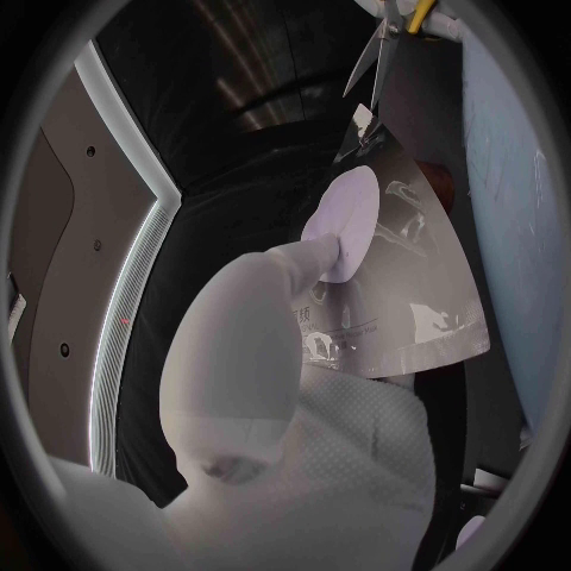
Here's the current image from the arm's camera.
**I need to know: is the surface at column 340, row 119 nearer the camera than the surface at column 289, row 144 is? True or false?**
True.

**How far into the scene is the surface at column 268, row 142, counting from the camera, in centimeters? Round it. Don't use digits.**
Ninety centimetres.

**What is the Euclidean distance between the surface at column 268, row 142 and the surface at column 289, row 144, in centimeters? Round it. Don't use digits.**
Fourteen centimetres.

**What's the distance from my viewpoint to the surface at column 201, row 283, in centimeters? Round it. Don't use digits.**
Seventy-eight centimetres.

**What's the range from the camera to the surface at column 214, row 223, in centimeters? Round it. Don't use digits.**
Ninety-two centimetres.

**So how much further back is the surface at column 183, row 221 than the surface at column 170, row 281, then, in centimeters? Round it. Don't use digits.**
Seventeen centimetres.

